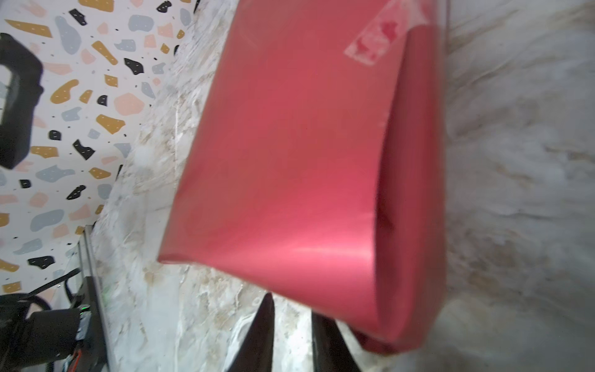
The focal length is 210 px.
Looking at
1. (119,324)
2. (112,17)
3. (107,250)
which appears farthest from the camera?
(112,17)

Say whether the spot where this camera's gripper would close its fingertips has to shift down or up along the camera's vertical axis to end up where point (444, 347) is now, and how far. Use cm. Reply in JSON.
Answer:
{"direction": "down", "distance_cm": 2.0}

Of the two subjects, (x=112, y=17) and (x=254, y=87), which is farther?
(x=112, y=17)

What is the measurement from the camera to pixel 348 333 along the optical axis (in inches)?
4.71

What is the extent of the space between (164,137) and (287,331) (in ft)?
1.282

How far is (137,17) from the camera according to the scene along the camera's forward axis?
52.2 centimetres

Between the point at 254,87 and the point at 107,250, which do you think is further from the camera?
the point at 107,250

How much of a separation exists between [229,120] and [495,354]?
0.158 metres

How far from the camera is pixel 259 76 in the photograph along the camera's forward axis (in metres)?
0.113

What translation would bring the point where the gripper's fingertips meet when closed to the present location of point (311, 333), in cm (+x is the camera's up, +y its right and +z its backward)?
(-3.8, 1.3, -3.7)

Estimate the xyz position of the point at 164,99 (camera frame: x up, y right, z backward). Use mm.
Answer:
(179, -291, -472)

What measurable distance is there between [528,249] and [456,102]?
0.079 meters

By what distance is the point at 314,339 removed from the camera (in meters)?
0.083

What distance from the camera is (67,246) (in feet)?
1.729

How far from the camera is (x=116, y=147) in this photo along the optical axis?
548 millimetres

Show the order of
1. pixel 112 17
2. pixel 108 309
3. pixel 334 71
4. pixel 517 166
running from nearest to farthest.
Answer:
1. pixel 334 71
2. pixel 517 166
3. pixel 108 309
4. pixel 112 17

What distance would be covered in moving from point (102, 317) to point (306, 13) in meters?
0.459

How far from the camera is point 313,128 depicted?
0.074 m

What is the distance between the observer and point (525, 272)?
88mm

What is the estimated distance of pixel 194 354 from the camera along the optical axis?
184 millimetres

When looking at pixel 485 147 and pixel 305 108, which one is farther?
pixel 485 147

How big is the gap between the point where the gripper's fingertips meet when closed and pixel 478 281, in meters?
0.087

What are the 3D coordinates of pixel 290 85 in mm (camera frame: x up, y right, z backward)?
(41, -1, -92)

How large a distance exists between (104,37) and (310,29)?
65.1 cm

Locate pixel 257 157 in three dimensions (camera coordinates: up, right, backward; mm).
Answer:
(10, -15, -88)

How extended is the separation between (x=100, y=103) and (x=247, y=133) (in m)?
0.632

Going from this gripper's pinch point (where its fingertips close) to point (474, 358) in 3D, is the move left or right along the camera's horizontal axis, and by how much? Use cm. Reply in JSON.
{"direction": "right", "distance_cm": 7.9}
